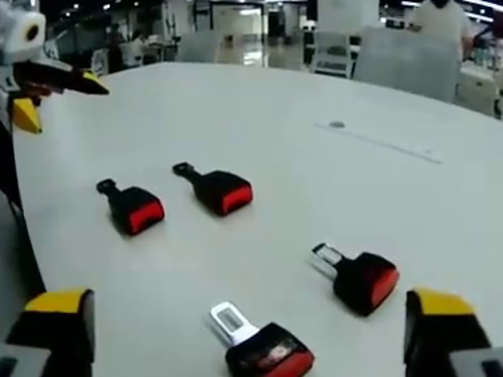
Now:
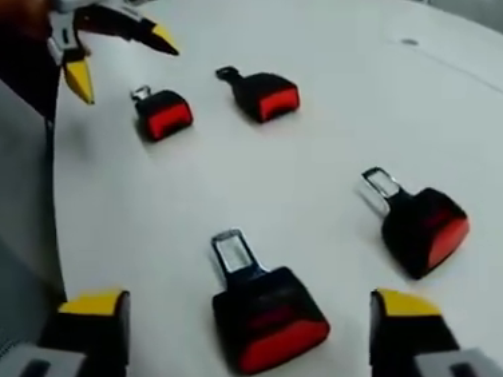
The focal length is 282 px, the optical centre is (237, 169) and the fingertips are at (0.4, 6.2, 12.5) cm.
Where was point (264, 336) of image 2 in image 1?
[271, 370]
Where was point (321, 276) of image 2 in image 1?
[296, 326]
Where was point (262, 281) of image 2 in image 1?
[258, 334]
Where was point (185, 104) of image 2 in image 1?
[157, 202]
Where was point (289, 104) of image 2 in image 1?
[245, 199]
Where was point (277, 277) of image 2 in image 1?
[268, 330]
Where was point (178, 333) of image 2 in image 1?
out of view
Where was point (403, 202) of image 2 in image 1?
[346, 266]
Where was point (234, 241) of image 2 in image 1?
[228, 310]
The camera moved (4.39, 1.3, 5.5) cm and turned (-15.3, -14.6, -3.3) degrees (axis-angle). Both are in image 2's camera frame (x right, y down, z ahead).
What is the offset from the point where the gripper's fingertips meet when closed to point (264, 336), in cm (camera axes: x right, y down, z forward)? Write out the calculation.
Same point in image 1: (271, 370)
Lens distortion: large, but it mostly cancels out here
Corrected for the turn = (271, 370) rotated by (15.3, 14.6, 3.3) degrees = (329, 283)
Parallax in x = 329 - 264 = 65 px
Pixels from centre = 329 - 237 = 92 px
Depth = (focal length × move right - pixels from centre × move ahead) / parallax = (282 × 4.39 - 92 × 5.5) / 65 = (1237.98 - 506) / 65 = 731.98 / 65 = 11.3 cm
Right of the camera ≈ 1.3 cm
Down from the camera ≈ 7.7 cm
Offset = (right, down, depth) - fingertips = (1.3, 7.7, 11.3) - (0.4, 6.2, 12.5) = (0.9, 1.5, -1.2) cm
Would the fingertips close on that exact spot? maybe
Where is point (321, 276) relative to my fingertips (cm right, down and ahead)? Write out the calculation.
Same point in image 1: (296, 326)
Lens distortion: large, but it mostly cancels out here
Corrected for the turn = (296, 326) rotated by (15.3, 14.6, 3.3) degrees = (359, 251)
Parallax in x = 359 - 321 = 38 px
Pixels from centre = 359 - 237 = 122 px
Depth = (focal length × move right - pixels from centre × move ahead) / parallax = (282 × 4.39 - 122 × 5.5) / 38 = (1237.98 - 671) / 38 = 566.98 / 38 = 14.9 cm
Right of the camera ≈ 4.9 cm
Down from the camera ≈ 6.2 cm
Offset = (right, down, depth) - fingertips = (4.9, 6.2, 14.9) - (0.4, 6.2, 12.5) = (4.5, 0.0, 2.4) cm
Would the fingertips close on that exact spot? no
